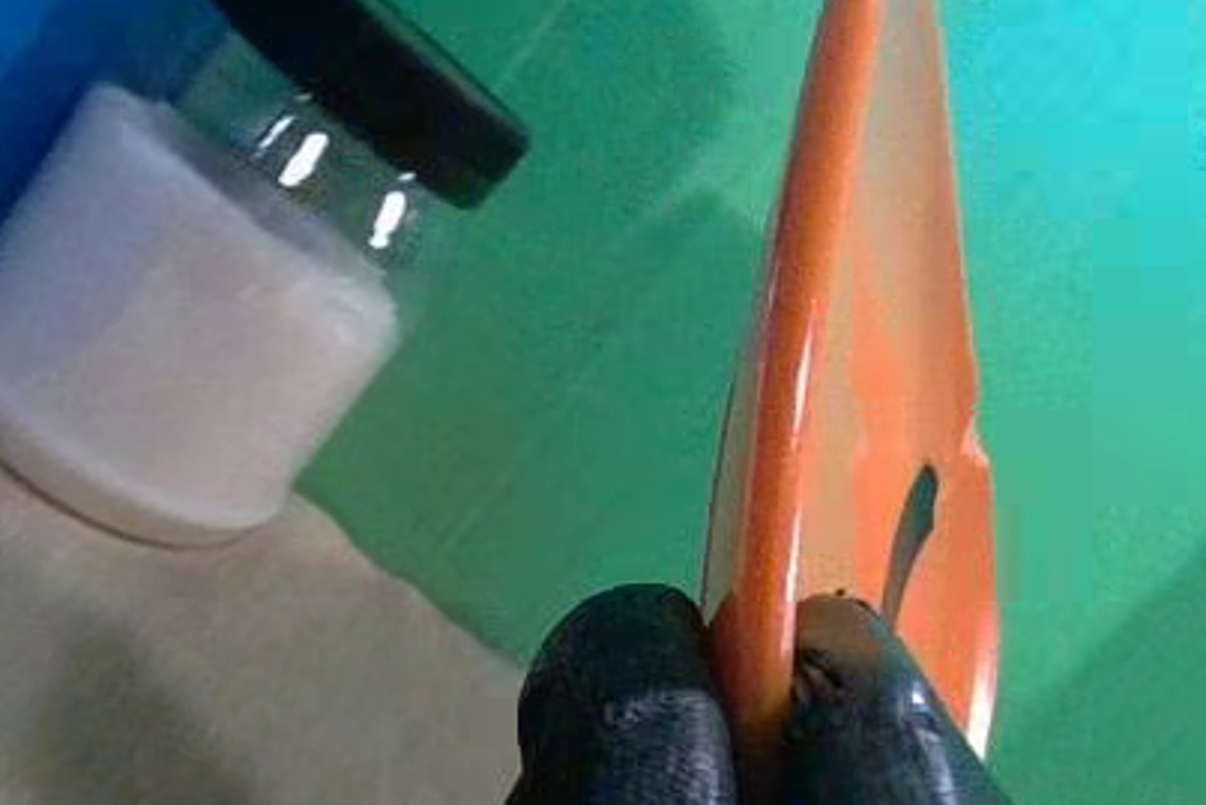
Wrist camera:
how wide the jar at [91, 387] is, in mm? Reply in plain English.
A gripper closing on the jar at [91, 387] needs an opening of about 107 mm.
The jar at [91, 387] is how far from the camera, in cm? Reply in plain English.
Relative to the camera, the jar at [91, 387] sits at a depth of 33.6 cm.
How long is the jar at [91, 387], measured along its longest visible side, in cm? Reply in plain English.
Taking its longest dimension, the jar at [91, 387] measures about 16.3 cm.
